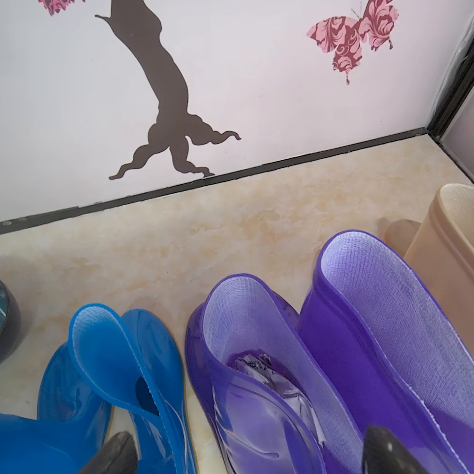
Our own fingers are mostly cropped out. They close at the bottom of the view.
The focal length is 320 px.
Tell me the sideways distance I'd have to cover to line up with the inner blue boot.
a: left by 2.6 inches b: right by 2.6 inches
a

Along the approach axis only, how far from the fingertips to the inner blue boot?
a: 3.2 inches b: 4.6 inches
a

